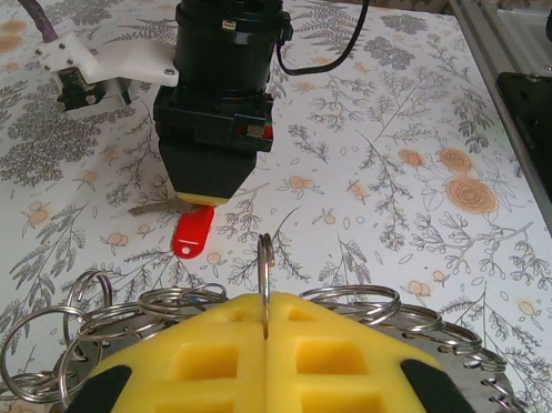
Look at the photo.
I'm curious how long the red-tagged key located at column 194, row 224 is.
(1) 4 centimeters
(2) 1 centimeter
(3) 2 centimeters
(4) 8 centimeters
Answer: 1
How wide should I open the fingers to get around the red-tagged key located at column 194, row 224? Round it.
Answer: 2 centimeters
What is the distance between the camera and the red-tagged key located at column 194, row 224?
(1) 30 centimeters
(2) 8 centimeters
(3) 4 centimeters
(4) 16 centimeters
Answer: 1
